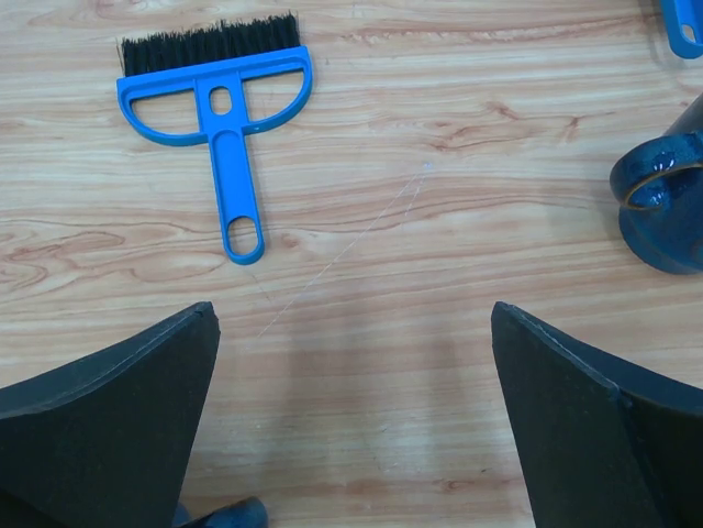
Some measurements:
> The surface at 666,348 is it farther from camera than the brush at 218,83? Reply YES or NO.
NO
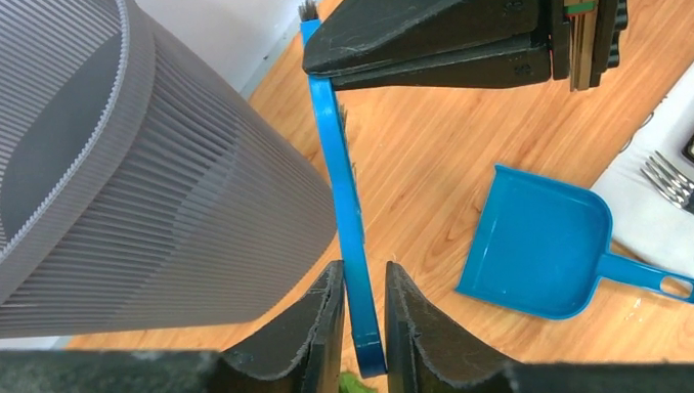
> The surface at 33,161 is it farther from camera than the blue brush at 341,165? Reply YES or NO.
YES
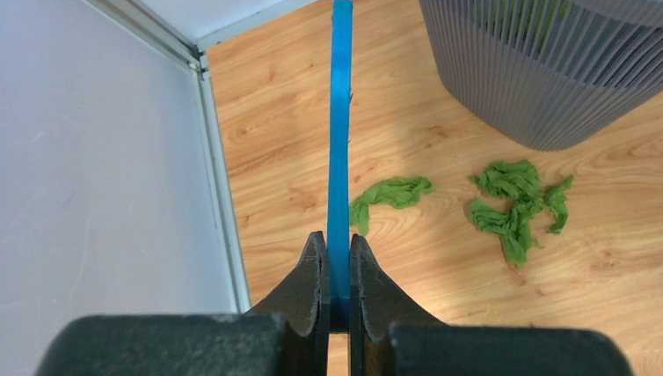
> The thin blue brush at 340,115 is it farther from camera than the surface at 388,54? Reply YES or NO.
NO
